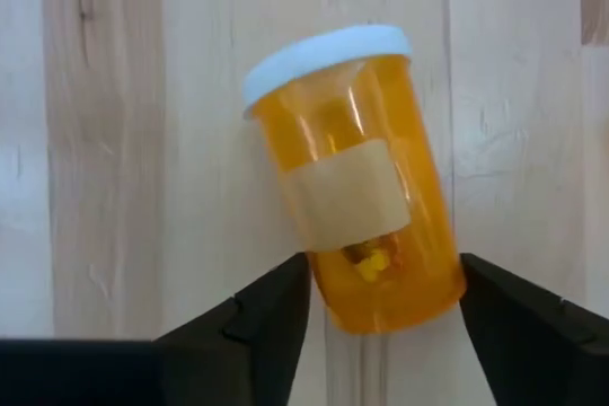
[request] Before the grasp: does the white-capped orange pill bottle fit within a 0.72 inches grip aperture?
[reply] No.
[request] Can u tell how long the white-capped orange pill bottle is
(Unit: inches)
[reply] 2.8
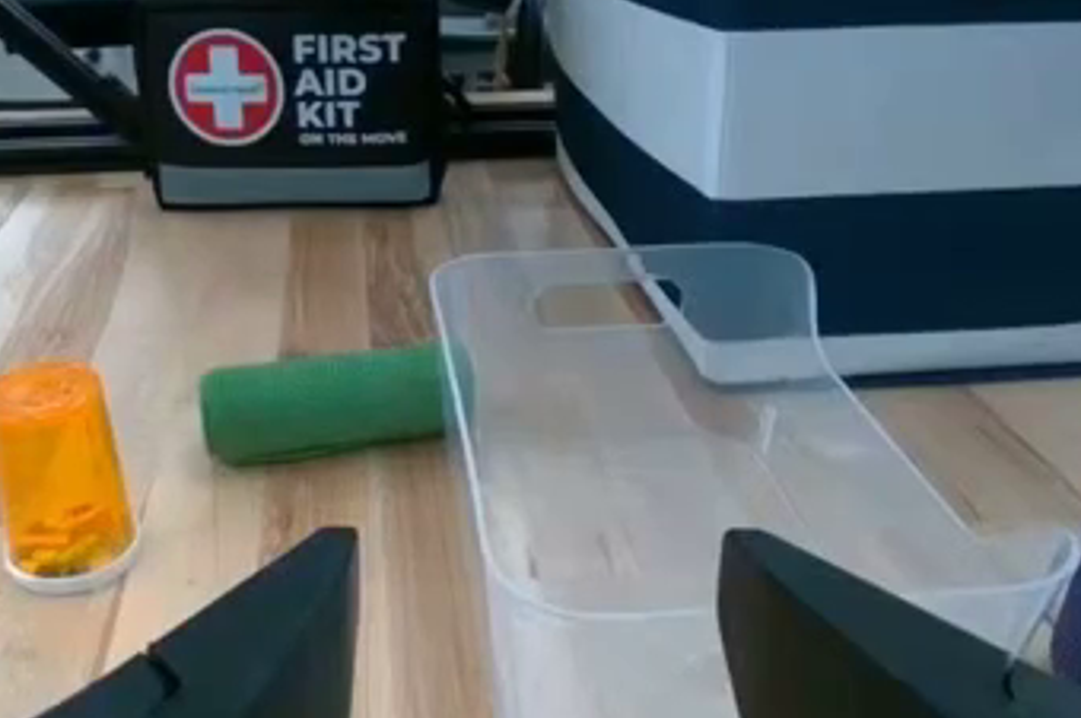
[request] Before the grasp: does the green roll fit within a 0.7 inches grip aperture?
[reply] No.
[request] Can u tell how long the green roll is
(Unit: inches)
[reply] 3.8
